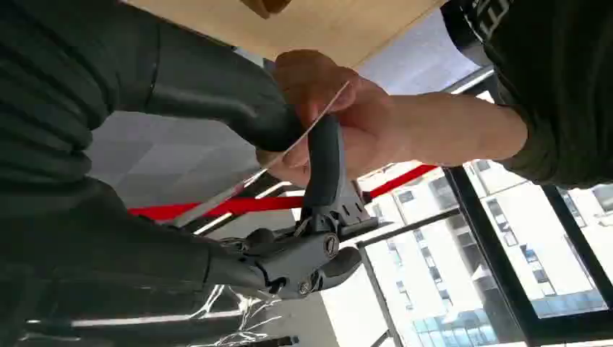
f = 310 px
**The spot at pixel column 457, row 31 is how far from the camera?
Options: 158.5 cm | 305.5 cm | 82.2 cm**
82.2 cm

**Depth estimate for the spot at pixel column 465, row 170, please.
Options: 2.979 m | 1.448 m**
2.979 m

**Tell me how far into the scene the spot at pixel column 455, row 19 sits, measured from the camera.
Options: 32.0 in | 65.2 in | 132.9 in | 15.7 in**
32.0 in

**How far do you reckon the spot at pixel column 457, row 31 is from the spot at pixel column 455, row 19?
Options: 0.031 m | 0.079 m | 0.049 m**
0.031 m

